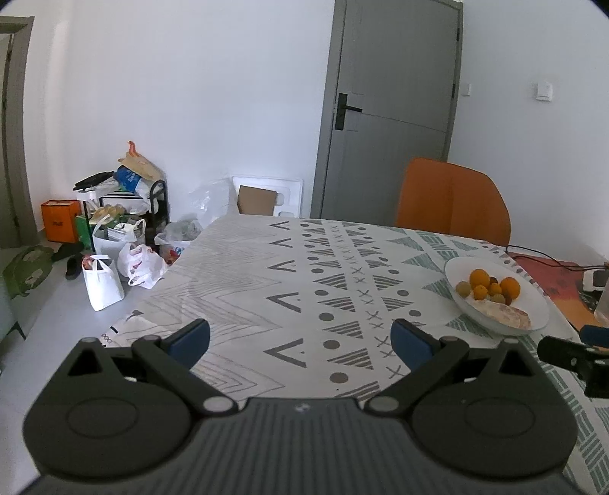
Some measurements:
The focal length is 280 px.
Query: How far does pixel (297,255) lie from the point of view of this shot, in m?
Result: Pixel (297,255) sits about 0.473 m away.
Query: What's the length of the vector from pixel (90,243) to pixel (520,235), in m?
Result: 2.640 m
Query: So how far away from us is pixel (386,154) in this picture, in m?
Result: It's roughly 1.697 m from the lens.
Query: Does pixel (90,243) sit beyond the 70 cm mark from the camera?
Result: Yes
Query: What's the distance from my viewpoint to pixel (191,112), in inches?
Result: About 61.3 in.
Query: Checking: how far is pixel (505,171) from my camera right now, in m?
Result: Somewhere near 1.115 m.
